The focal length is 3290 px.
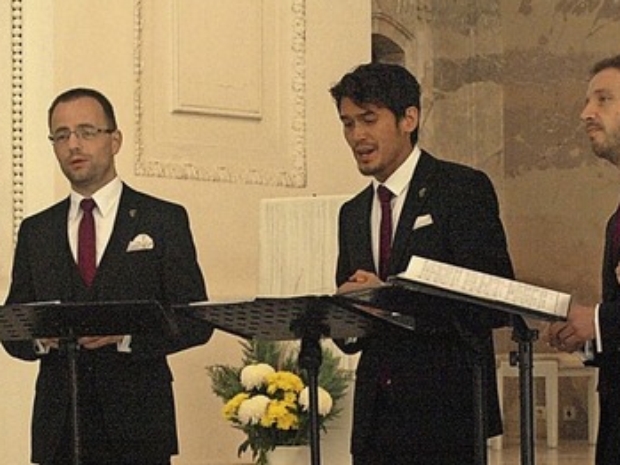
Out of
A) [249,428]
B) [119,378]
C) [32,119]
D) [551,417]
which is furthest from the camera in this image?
[551,417]

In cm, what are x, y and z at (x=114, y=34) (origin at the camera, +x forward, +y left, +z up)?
(1547, 92, 93)

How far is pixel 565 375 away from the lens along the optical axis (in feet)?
66.5

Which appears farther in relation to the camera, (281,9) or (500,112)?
(500,112)

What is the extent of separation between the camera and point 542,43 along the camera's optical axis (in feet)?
74.9

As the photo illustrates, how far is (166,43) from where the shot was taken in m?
15.9

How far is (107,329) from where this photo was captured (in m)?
8.83

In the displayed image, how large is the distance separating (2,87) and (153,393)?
18.5ft

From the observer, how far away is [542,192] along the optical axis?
22.7m

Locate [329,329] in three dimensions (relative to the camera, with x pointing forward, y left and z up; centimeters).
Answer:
(853, -5, -25)

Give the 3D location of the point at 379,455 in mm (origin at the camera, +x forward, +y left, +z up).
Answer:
(8839, -186, -599)

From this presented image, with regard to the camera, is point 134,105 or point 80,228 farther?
point 134,105

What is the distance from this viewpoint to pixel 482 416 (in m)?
7.97

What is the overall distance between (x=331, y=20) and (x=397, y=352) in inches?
332

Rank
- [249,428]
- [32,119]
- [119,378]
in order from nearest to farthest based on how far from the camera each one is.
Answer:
[119,378]
[249,428]
[32,119]

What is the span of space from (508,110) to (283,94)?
21.1ft

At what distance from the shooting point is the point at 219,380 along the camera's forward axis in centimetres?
1316

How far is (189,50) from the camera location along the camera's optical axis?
52.5ft

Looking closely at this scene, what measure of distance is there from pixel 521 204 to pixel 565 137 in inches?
23.3

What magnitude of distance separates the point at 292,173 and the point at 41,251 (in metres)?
6.80

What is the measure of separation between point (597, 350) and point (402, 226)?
3.78 feet

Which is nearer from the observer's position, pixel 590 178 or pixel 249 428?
pixel 249 428

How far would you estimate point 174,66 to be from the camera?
1588 cm
